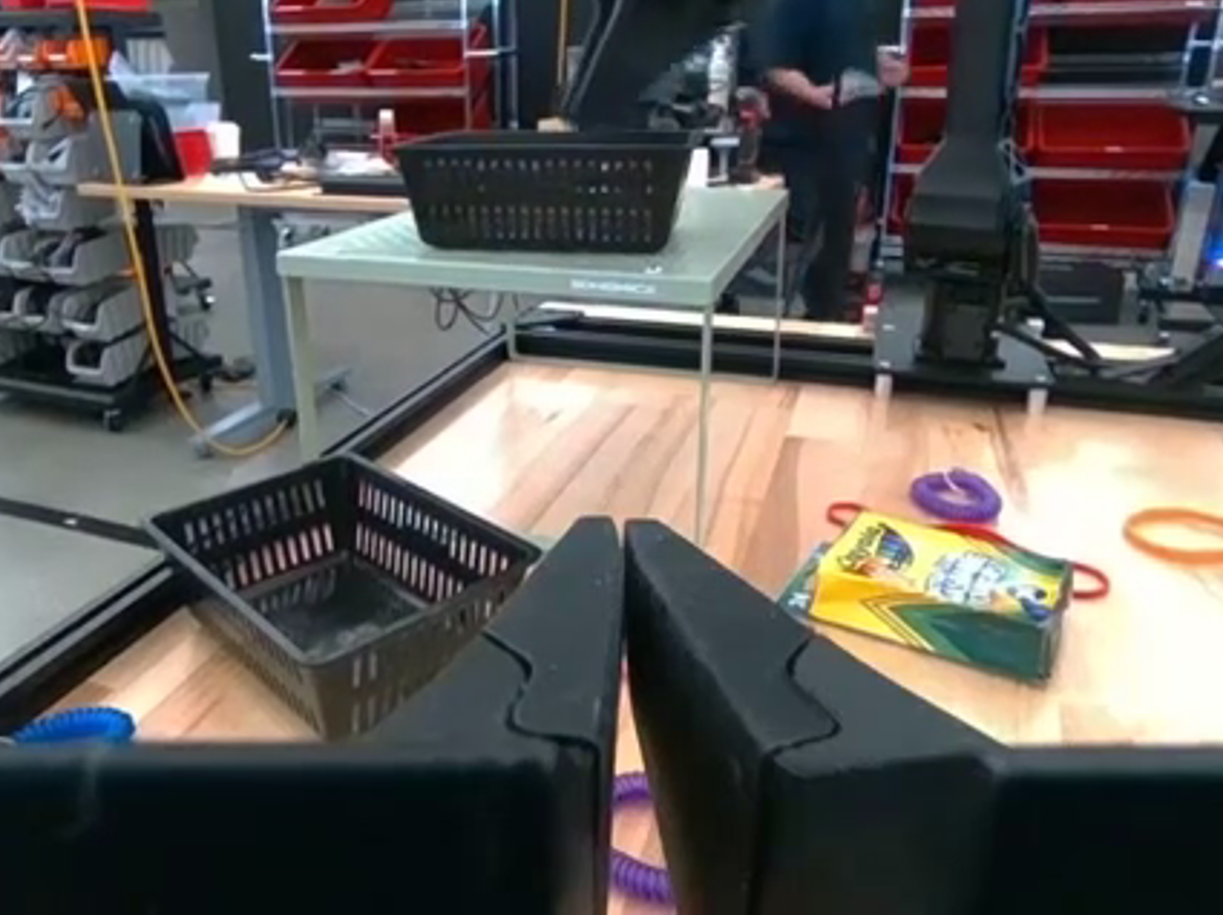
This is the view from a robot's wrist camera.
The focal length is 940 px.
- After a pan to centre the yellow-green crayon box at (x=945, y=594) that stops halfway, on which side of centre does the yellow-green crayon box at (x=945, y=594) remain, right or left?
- Right
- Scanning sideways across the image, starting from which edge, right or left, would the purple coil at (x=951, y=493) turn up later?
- Left
